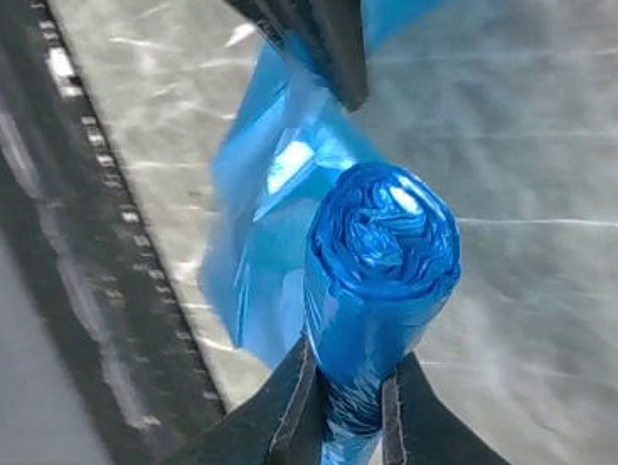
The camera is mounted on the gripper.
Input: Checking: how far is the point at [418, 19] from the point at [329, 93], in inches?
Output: 6.1 inches
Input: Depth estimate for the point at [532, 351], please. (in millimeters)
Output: 311 millimeters
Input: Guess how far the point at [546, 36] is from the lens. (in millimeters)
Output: 283 millimeters
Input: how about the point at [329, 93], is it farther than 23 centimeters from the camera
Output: no
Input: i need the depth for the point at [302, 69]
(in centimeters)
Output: 17.9 centimeters
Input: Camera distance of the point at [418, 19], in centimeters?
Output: 30.9 centimeters
